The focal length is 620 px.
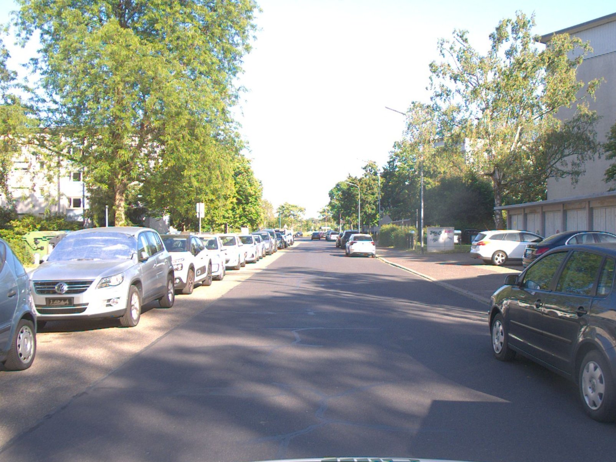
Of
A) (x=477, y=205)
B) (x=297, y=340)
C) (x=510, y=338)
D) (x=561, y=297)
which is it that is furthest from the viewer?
(x=477, y=205)

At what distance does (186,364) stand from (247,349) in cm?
109

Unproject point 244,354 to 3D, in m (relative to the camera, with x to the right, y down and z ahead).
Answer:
(-0.78, 1.46, 7.75)

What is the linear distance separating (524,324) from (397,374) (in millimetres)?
1549

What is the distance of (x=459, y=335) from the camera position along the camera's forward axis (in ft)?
30.3

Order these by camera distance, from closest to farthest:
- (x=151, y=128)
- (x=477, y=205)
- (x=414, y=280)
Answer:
(x=414, y=280) → (x=151, y=128) → (x=477, y=205)

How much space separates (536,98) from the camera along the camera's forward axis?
135ft

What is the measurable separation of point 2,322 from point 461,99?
3920cm

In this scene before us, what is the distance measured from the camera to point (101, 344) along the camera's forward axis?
891cm

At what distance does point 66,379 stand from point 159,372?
97 cm

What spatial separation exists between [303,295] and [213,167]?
2569 cm

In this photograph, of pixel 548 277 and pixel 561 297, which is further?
pixel 548 277

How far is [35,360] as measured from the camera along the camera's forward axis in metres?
7.60

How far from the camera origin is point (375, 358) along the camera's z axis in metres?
7.54

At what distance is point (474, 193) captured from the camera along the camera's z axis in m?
59.5

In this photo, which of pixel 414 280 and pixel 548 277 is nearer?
pixel 548 277

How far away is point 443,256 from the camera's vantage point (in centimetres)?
3507

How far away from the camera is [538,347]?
21.4 feet

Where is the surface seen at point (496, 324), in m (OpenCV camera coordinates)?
(2.40, 1.13, 7.80)

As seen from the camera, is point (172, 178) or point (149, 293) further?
point (172, 178)

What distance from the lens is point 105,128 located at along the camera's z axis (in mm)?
37045

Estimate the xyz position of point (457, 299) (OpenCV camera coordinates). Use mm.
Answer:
(3422, 1501, 14067)

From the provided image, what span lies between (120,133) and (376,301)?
26.3m
